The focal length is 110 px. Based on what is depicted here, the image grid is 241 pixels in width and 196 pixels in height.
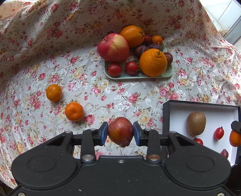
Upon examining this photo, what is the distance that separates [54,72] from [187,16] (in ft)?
1.498

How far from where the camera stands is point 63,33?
252 millimetres

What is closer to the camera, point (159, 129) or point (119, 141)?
point (119, 141)

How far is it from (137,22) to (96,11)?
0.124m

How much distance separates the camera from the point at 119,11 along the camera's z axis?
0.229 meters

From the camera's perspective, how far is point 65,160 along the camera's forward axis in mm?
52

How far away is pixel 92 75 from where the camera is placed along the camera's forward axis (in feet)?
0.925

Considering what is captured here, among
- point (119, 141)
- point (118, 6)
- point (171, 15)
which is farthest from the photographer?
point (171, 15)

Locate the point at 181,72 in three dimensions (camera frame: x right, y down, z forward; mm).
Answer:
(180, -78, 296)

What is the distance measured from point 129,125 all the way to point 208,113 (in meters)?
0.279

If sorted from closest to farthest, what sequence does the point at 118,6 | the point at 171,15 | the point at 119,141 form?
the point at 119,141 → the point at 118,6 → the point at 171,15

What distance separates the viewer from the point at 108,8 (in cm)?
22.0

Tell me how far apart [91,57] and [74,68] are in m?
0.060

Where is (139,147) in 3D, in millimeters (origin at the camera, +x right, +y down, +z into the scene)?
(42, 110, 234)

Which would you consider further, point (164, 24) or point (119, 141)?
point (164, 24)

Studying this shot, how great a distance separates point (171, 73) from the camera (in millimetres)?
283

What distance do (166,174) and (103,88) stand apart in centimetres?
24.5

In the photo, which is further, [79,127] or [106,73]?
[106,73]

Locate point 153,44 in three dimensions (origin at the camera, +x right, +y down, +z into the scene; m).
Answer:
(0.092, -0.151, 0.283)

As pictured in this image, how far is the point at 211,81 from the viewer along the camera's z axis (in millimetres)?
291

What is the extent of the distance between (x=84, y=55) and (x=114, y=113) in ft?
0.630

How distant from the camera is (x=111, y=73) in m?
0.263

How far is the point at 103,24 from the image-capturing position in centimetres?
26.2
